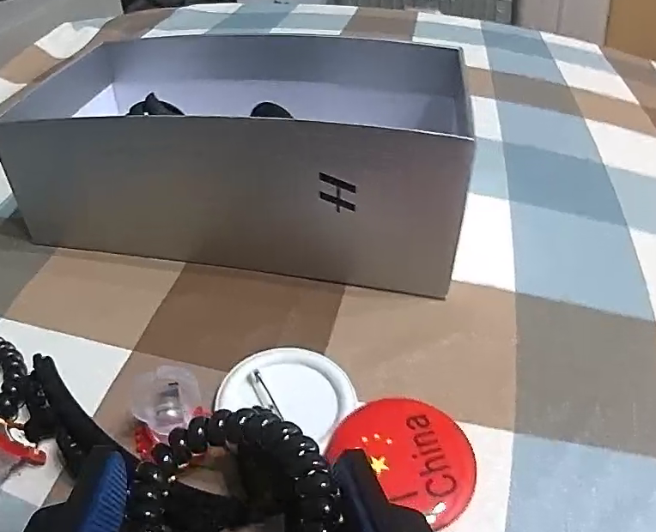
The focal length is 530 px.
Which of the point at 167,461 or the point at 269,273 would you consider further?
the point at 269,273

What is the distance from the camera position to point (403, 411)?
0.147 metres

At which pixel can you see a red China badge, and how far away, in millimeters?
(416,461), 135 millimeters

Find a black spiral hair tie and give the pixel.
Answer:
[306,504]

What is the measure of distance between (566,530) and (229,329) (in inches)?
4.99

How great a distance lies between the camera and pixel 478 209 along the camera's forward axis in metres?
0.236

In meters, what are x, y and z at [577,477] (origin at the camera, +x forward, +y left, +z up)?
(0.137, -0.077, -0.059)

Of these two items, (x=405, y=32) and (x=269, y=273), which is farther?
(x=405, y=32)

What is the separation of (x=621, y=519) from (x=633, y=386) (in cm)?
5.1

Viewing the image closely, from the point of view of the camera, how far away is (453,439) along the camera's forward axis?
0.464 feet

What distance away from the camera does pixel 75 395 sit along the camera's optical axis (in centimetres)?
15.5

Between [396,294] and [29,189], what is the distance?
15.4cm

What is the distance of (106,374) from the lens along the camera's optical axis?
0.532 ft

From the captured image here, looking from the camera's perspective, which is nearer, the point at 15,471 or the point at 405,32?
the point at 15,471

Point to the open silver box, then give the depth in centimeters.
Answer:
(216, 192), 18.0 centimeters

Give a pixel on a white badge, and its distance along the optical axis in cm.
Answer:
(288,389), 15.7 cm

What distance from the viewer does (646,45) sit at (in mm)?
1755

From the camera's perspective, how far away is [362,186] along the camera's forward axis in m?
0.167

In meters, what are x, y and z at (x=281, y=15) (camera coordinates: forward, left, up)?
(0.496, 0.038, 0.257)

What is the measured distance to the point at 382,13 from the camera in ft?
1.652

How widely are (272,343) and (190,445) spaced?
5.6 cm
